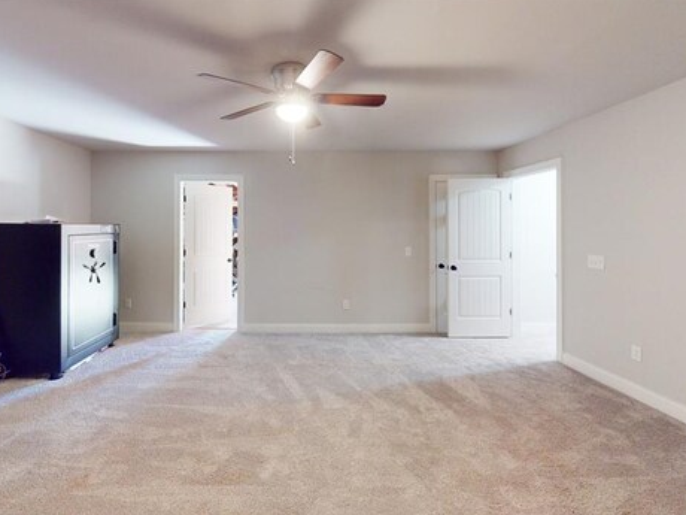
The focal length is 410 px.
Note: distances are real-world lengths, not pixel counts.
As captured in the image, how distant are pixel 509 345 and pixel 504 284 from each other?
79cm

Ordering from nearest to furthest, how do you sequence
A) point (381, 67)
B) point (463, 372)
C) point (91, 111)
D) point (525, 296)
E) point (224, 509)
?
point (224, 509), point (381, 67), point (91, 111), point (463, 372), point (525, 296)

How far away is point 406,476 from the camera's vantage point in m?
2.19

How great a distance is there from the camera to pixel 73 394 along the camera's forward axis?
2.99 meters

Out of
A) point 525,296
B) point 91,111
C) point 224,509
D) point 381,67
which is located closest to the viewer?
point 224,509

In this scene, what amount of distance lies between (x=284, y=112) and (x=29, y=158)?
9.74 ft

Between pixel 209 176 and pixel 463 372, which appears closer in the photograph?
pixel 463 372

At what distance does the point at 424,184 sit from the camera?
5475 millimetres

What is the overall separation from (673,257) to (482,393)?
5.41 ft

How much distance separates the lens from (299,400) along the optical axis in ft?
10.2

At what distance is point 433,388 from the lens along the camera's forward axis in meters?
3.47

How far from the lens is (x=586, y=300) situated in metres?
4.06

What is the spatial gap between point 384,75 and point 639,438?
2827mm

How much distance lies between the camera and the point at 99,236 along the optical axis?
396cm

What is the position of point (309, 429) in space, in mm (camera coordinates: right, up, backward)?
(-233, -1128, -2662)

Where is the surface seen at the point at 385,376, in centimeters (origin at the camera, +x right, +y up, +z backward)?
(36, -107, -373)

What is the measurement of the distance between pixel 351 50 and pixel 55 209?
3.84 m

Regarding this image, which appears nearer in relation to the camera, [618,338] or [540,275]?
[618,338]

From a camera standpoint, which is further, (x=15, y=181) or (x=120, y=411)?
(x=15, y=181)

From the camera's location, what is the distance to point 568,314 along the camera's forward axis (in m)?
4.30

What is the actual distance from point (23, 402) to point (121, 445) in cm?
118

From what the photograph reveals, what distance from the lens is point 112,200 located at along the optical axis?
503 cm

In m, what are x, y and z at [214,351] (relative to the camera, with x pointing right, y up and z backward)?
(-1.43, -1.03, -4.32)
